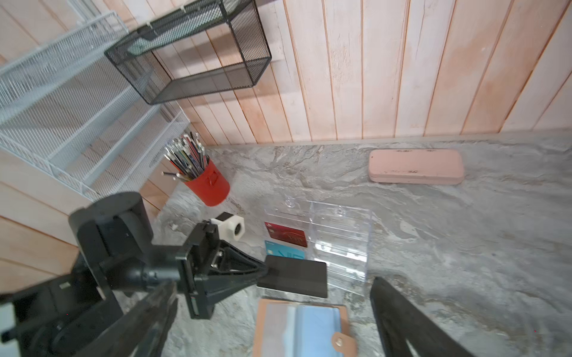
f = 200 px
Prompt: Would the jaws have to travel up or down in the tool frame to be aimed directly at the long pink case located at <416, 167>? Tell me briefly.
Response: You'd move down.

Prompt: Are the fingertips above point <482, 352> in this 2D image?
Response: Yep.

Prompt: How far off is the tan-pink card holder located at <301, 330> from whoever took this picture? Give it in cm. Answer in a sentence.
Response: From the look of it, the tan-pink card holder located at <301, 330> is 34.0cm from the camera.

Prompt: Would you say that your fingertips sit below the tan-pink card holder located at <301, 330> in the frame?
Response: Nope.

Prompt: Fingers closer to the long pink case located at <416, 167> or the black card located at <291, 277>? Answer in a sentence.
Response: Of the black card located at <291, 277> and the long pink case located at <416, 167>, the manipulator's fingertips sit nearer to the black card.

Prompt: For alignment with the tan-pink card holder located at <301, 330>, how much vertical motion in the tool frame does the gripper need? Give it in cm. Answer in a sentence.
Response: Aligning the fingers with the tan-pink card holder located at <301, 330>, as seen in the wrist camera, takes a vertical move of 28.4cm down.

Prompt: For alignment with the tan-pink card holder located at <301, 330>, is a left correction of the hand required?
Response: Nope.

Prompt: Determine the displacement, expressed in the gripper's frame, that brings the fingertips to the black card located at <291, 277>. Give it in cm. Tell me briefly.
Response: The gripper should go 1.9cm right, 12.9cm down and 10.8cm forward.

